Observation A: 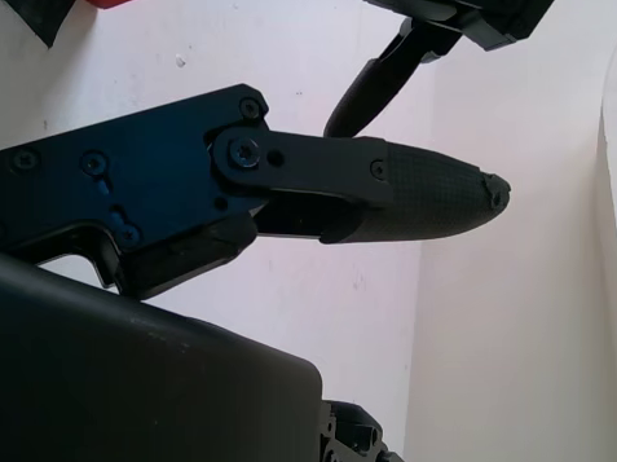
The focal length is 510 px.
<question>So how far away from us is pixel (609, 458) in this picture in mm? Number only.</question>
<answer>535</answer>
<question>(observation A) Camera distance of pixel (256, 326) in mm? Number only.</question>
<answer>280</answer>
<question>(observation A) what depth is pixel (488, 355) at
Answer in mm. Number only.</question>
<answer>636</answer>
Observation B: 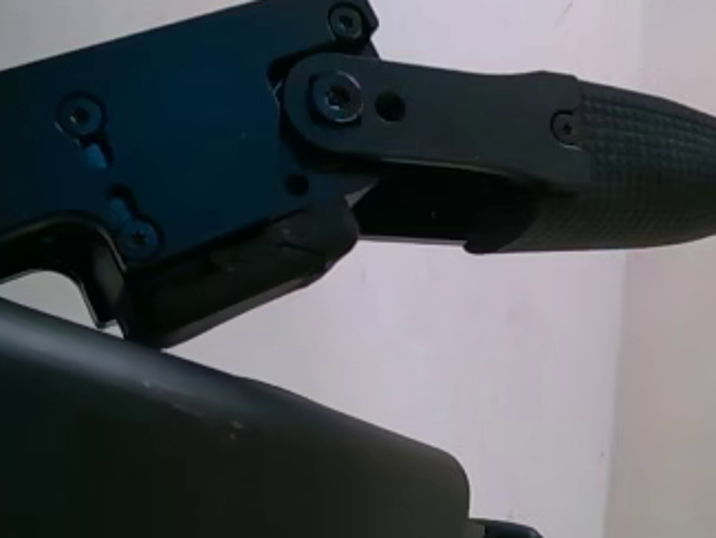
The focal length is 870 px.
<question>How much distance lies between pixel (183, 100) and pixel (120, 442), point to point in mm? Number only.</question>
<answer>36</answer>
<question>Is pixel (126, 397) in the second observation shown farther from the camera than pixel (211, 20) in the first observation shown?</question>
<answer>no</answer>
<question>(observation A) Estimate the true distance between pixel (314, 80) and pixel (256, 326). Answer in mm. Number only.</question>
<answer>183</answer>
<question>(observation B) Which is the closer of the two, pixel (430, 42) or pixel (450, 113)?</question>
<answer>pixel (450, 113)</answer>
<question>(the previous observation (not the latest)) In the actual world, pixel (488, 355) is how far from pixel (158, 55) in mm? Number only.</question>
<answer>556</answer>
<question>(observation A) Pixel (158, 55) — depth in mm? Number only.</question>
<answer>219</answer>
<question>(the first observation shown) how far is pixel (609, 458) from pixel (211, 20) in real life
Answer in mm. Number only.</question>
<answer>570</answer>
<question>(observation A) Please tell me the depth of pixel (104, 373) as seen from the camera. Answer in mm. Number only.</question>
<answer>60</answer>
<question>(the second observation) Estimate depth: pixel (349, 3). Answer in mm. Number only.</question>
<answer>95</answer>
